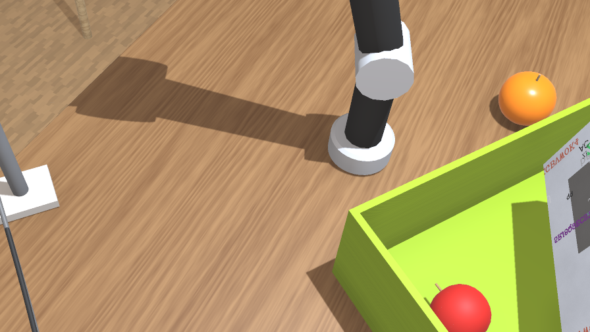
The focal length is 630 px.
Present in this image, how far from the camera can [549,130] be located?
27.00 inches

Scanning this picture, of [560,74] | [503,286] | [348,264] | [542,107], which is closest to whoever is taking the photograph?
[348,264]

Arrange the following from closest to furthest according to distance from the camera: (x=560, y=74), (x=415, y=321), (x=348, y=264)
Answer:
1. (x=415, y=321)
2. (x=348, y=264)
3. (x=560, y=74)

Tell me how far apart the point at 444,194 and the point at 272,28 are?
1.265 feet

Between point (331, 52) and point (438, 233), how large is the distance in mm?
314

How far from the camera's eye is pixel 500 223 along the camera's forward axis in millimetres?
728

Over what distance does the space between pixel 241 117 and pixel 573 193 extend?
0.397 meters

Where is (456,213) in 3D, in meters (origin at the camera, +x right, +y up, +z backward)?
(0.187, -0.055, -0.728)

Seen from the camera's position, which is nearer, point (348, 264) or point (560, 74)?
point (348, 264)

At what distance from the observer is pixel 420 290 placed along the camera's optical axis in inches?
26.25

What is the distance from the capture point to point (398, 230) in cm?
66.7

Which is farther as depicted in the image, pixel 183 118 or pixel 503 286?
pixel 183 118

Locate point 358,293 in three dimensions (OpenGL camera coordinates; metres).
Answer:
(0.064, -0.128, -0.632)

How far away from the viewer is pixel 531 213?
29.13 inches

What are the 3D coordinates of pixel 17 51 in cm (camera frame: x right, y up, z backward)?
(-87.9, 36.2, -198.9)

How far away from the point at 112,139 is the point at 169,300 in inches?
8.93

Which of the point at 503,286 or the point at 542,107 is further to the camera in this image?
the point at 542,107

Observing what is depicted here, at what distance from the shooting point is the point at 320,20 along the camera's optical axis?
92.6 cm

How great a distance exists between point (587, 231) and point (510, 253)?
141mm

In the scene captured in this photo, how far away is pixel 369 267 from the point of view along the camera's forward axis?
23.11 inches

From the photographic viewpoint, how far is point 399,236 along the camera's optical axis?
0.681 meters

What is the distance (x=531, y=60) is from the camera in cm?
91.1

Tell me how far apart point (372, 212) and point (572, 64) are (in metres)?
0.499
